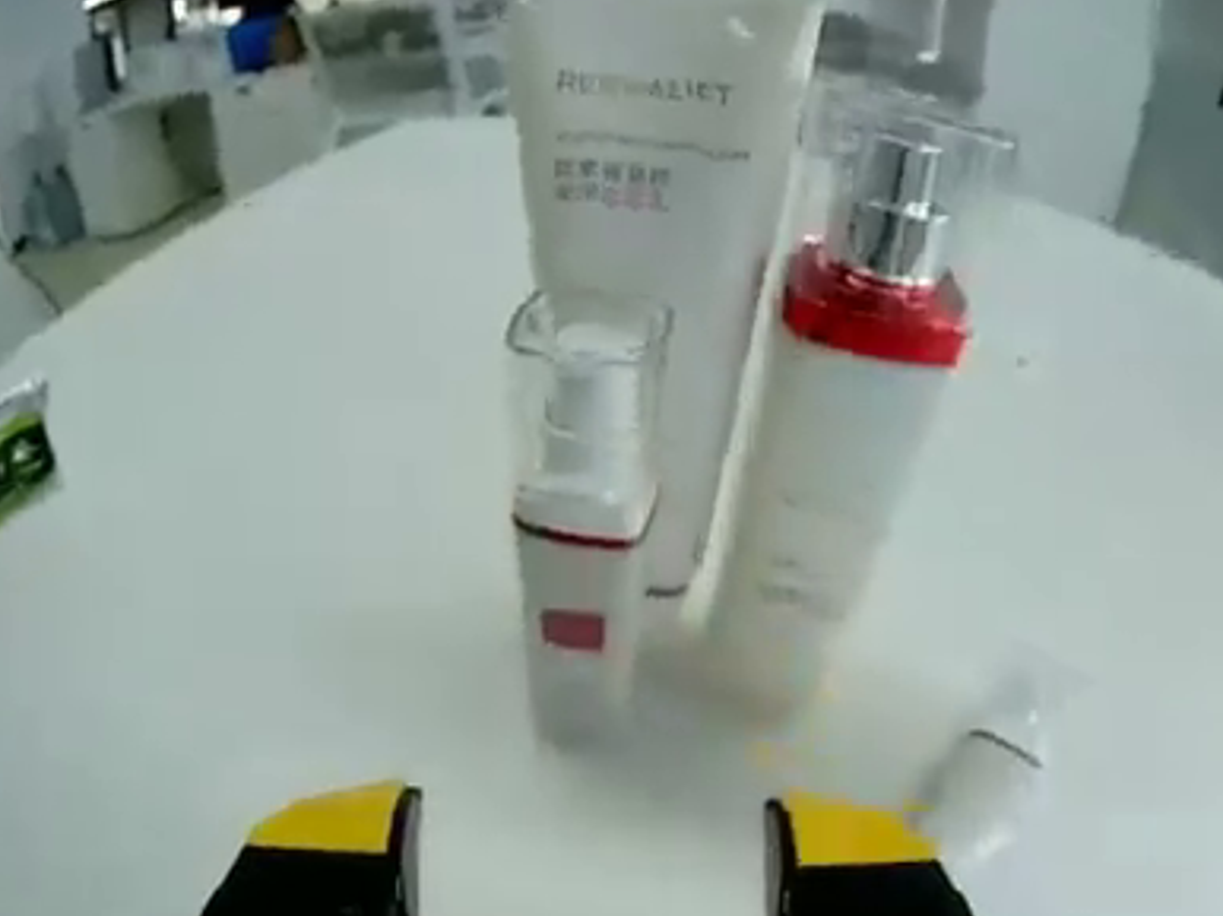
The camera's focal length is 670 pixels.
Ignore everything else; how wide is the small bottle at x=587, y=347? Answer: Best guess: 1.1 in.
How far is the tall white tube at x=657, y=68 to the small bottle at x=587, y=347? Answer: I'd say 2.1 in.
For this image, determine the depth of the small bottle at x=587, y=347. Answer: Depth: 4.7 in.
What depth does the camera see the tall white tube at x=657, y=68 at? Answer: Somewhere near 4.0 in.
